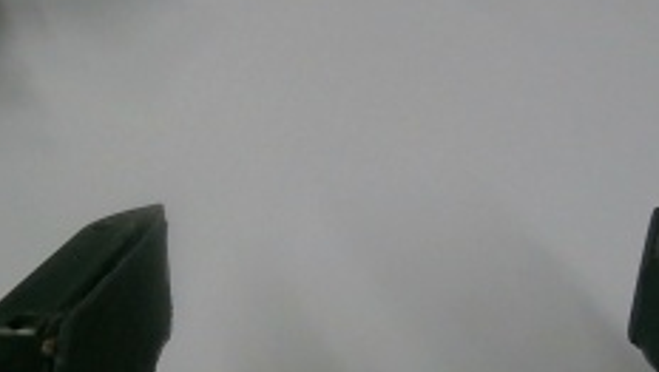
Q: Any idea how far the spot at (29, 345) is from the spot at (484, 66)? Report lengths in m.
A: 0.214 m
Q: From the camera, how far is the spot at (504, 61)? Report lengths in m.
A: 0.246 m
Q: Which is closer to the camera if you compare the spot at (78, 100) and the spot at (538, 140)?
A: the spot at (538, 140)
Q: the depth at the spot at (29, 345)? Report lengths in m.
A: 0.061 m
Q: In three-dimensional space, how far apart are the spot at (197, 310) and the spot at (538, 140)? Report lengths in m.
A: 0.127 m
